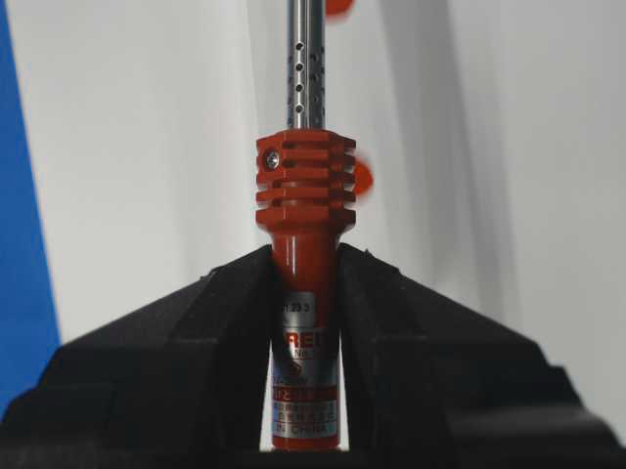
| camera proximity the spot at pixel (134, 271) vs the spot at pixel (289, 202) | the spot at pixel (289, 202) |
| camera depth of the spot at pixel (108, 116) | 0.230 metres |
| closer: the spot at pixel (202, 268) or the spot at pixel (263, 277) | the spot at pixel (263, 277) |
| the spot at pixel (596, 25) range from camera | 0.223 metres |
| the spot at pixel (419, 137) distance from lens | 0.217 metres |
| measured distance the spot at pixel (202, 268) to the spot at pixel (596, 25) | 0.165 metres |
